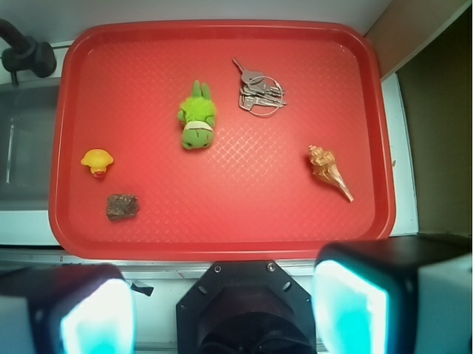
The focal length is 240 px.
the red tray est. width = 39.5cm
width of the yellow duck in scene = 2.8cm
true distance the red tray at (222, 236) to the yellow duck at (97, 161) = 16.4cm
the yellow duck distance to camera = 26.8cm
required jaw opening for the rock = 3.4cm
